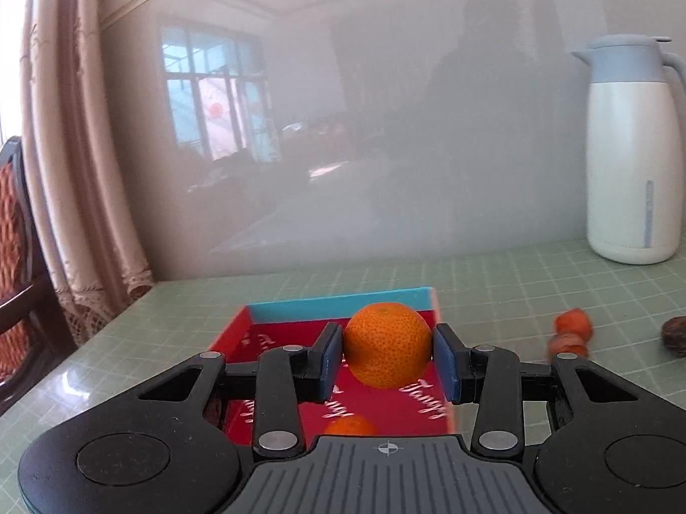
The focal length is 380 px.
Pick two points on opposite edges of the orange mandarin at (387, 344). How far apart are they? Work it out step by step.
True size ≈ 3.4 cm
Edge pixels: (387, 302), (387, 389)
Size in pixels = 389 − 302 = 87 px
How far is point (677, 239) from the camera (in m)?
0.358
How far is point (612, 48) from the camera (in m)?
0.318
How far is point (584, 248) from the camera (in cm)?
44.5
